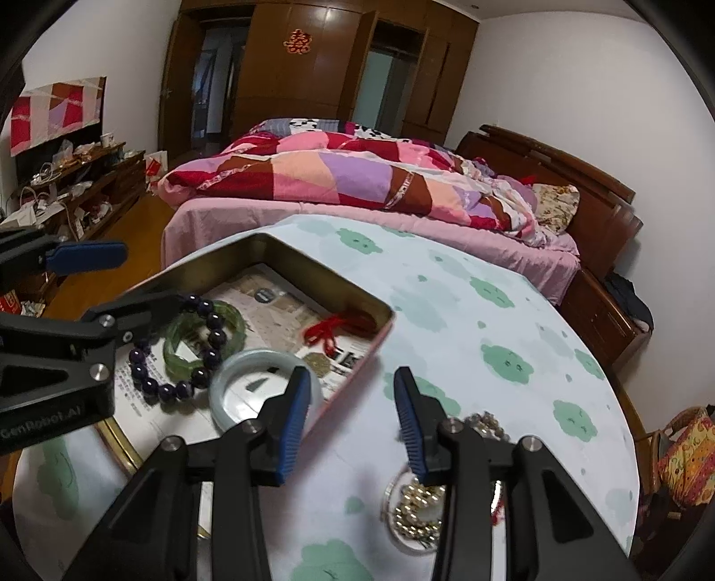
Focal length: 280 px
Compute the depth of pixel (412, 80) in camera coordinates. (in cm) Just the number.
231.4
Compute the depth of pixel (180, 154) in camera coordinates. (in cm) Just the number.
278.0
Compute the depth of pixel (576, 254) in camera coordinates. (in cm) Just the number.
118.5
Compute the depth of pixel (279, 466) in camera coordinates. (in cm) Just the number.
6.6
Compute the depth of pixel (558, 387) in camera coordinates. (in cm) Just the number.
22.6
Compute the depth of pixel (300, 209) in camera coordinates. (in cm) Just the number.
77.7
